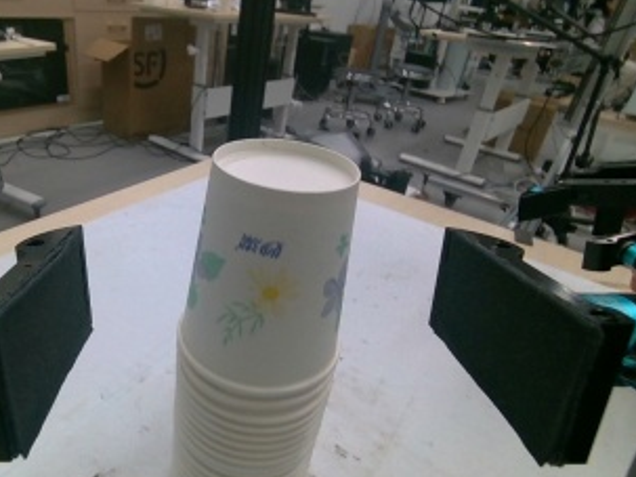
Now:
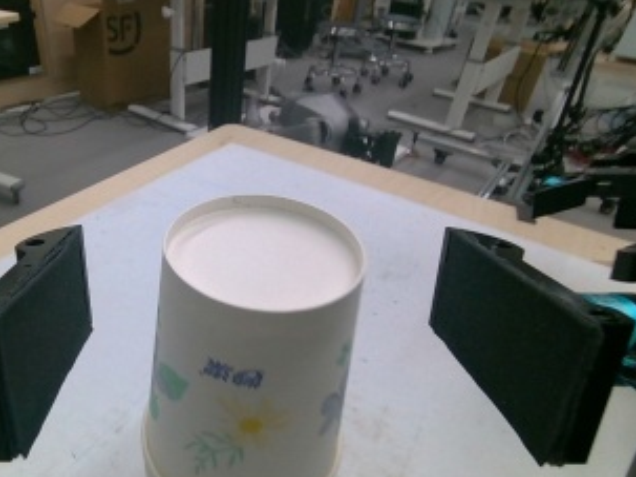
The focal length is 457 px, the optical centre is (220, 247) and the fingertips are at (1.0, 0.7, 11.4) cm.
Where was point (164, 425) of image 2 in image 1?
[201, 308]
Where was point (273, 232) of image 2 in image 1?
[292, 166]
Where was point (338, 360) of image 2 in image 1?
[337, 248]
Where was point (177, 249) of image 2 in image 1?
[223, 164]
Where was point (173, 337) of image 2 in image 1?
[216, 228]
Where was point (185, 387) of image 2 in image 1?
[222, 265]
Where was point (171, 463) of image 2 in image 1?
[203, 342]
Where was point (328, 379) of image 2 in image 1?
[329, 263]
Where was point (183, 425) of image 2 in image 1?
[217, 301]
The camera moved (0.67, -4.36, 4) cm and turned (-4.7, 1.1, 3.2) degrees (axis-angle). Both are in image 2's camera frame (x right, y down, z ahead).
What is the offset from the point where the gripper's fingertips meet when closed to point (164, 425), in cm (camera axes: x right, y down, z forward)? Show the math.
In image 1: (201, 308)
Lens distortion: small
With the camera's turn undone = (201, 308) rotated by (4.7, -1.1, -3.2) degrees = (195, 271)
Parallax in y = 271 − 425 = -154 px
Pixels from centre = 271 − 247 = 24 px
Depth = (focal length × move down − pixels from centre × move ahead) / parallax = (457 × (-4.36) − 24 × 4) / (-154) = (-1992.52 − 96) / (-154) = -2088.52 / (-154) = 13.6 cm
Right of the camera = (x − centre x) × depth / focal length = (164 − 220) × 13.6 / 457 = -1.7 cm
Down from the camera = (y − centre y) × depth / focal length = (425 − 247) × 13.6 / 457 = 5.3 cm
From the fingertips = (right, down, depth) − fingertips = (-1.7, 5.3, 13.6) − (1.0, 0.7, 11.4) = (-2.7, 4.6, 2.2) cm
Would the fingertips close on that exact spot? no
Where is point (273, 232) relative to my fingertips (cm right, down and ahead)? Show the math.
In image 1: (292, 166)
Lens distortion: small
With the camera's turn undone = (292, 166) rotated by (4.7, -1.1, -3.2) degrees = (279, 123)
Parallax in y = 123 − 232 = -109 px
Pixels from centre = 123 − 247 = -124 px
Depth = (focal length × move down − pixels from centre × move ahead) / parallax = (457 × (-4.36) − (-124) × 4) / (-109) = (-1992.52 − (-496)) / (-109) = -1496.52 / (-109) = 13.7 cm
Right of the camera = (x − centre x) × depth / focal length = (273 − 220) × 13.7 / 457 = 1.6 cm
Down from the camera = (y − centre y) × depth / focal length = (232 − 247) × 13.7 / 457 = -0.4 cm
From the fingertips = (right, down, depth) − fingertips = (1.6, -0.4, 13.7) − (1.0, 0.7, 11.4) = (0.6, -1.1, 2.3) cm
Would the fingertips close on that exact spot? no
